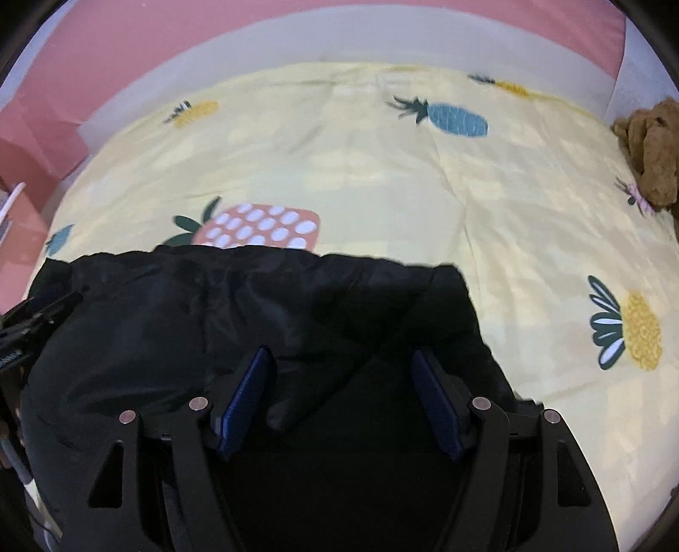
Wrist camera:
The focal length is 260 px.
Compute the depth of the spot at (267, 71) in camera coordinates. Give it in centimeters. 44.6
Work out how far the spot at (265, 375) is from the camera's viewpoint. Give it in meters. 0.106
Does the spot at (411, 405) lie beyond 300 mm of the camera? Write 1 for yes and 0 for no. 0
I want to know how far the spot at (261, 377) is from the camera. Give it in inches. 4.0
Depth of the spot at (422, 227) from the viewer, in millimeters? 229
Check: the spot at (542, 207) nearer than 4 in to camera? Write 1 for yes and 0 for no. 0
